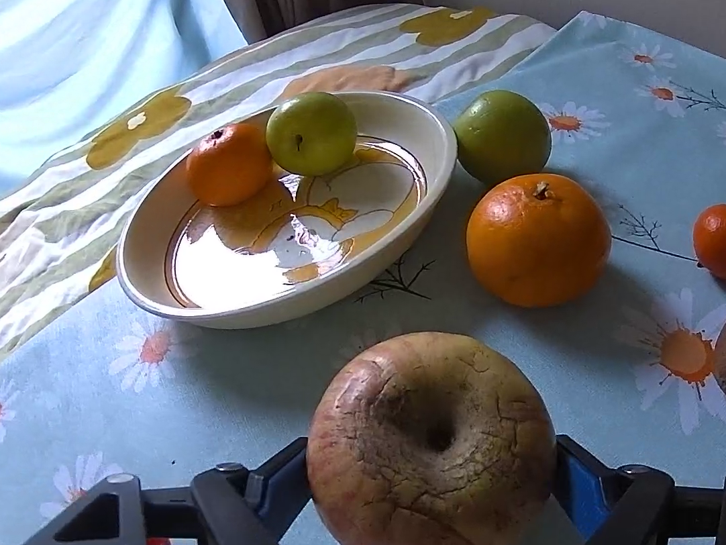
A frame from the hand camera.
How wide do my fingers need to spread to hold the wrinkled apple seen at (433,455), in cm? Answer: ~6.5 cm
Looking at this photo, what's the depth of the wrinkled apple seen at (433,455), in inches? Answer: ~4.7 in
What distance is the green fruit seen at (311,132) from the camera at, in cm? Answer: ~26.5 cm
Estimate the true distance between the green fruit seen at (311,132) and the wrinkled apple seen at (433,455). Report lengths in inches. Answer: ~8.5 in
